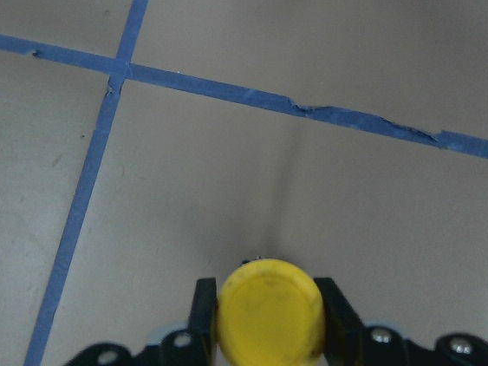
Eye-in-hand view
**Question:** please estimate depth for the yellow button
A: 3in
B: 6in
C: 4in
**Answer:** B

